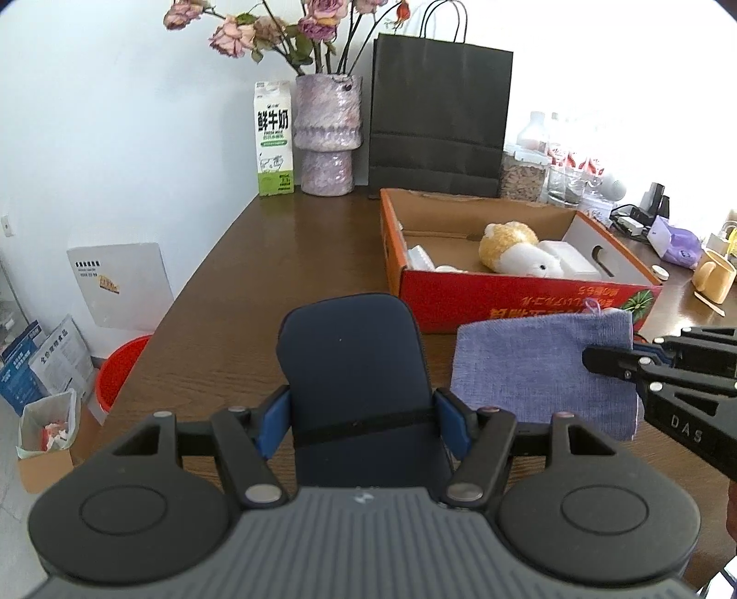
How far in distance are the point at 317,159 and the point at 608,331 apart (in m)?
0.575

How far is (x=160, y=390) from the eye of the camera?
0.255 metres

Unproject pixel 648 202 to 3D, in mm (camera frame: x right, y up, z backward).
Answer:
(809, 301, -698)

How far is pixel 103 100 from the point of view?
0.566m

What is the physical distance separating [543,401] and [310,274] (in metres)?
0.295

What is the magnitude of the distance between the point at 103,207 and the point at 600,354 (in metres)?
1.112

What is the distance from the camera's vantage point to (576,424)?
0.266ft

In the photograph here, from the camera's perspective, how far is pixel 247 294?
37.4 centimetres

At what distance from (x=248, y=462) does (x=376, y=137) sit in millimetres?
616

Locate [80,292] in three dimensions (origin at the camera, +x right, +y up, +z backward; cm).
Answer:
(-101.9, 5.3, -92.0)

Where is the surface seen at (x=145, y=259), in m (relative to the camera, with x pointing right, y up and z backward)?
(-0.638, 0.141, -0.848)

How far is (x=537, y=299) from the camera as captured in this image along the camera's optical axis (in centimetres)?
29.9

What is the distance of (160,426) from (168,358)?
0.799ft

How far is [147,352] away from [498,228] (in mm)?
423

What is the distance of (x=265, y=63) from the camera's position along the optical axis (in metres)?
0.570

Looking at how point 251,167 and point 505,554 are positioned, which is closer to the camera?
point 505,554

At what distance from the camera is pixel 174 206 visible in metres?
0.761

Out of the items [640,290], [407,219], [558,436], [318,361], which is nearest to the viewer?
[558,436]

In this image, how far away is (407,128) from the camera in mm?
568

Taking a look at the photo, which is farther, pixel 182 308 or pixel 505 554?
pixel 182 308

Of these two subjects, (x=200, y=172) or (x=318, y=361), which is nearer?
(x=318, y=361)

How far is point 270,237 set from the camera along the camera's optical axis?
492 mm

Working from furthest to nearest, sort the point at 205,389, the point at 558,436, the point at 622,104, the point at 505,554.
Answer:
the point at 622,104 → the point at 205,389 → the point at 558,436 → the point at 505,554
